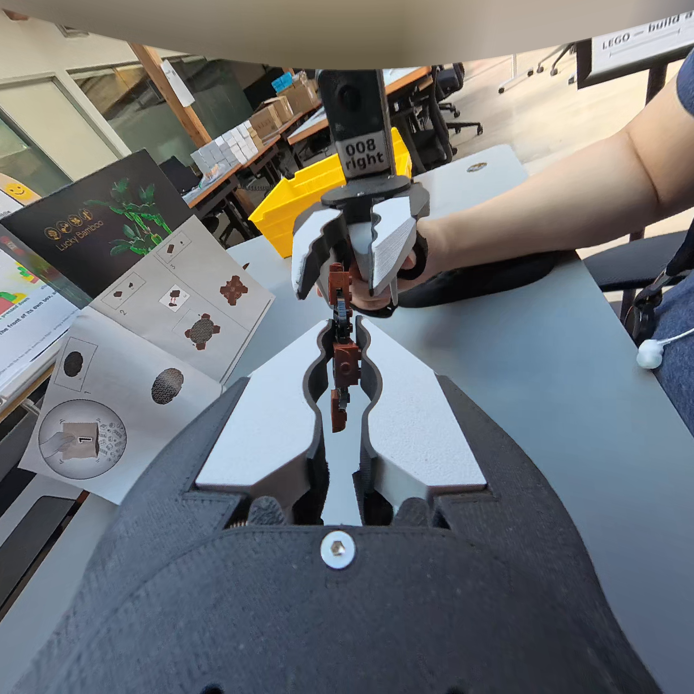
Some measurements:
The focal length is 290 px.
camera to the spot at pixel (x=303, y=401) distance pls
I need it in mm.
86 millimeters

Estimate the true distance between the spot at pixel (x=158, y=465) and the spot at pixel (x=591, y=347). I need it in mm.
293 millimeters

Please tell me the depth of the spot at pixel (x=158, y=465) as seen from the camera. I need it in mm.
69 millimeters

Distance of the spot at pixel (x=591, y=347) from the lens (mm)?
234 millimeters

In the actual world, the spot at pixel (x=303, y=401) is how far from the spot at pixel (x=29, y=82) (mm)?
5914 millimeters

Give me the range from the camera to the spot at pixel (x=199, y=226). I need it in mm.
441 millimeters

How far is the spot at pixel (x=0, y=88) from me, looking through this camera (mm)?
3197 millimeters

